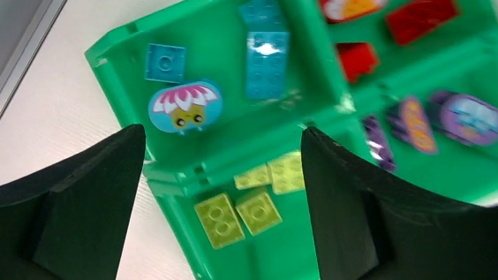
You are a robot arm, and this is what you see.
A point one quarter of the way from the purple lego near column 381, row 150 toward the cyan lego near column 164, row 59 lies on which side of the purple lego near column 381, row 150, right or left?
left

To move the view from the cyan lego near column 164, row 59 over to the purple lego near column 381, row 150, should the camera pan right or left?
right

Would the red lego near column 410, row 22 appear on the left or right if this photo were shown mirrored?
left

